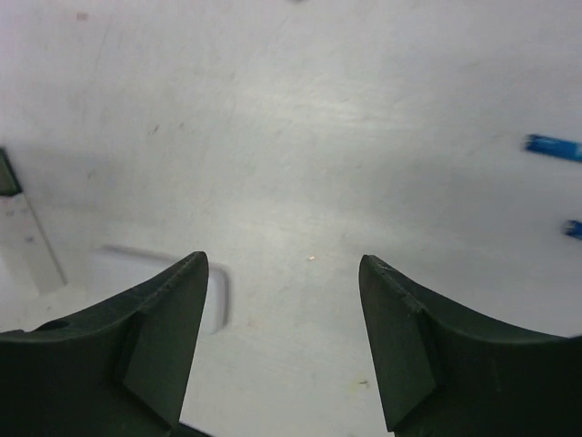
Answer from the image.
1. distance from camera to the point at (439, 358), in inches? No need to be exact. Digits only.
3
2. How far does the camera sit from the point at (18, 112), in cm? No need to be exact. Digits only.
33
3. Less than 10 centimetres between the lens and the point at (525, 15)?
no
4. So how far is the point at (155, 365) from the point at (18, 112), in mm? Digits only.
345
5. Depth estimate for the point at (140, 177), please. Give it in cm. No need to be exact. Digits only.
30
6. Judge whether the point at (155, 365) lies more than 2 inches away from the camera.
yes
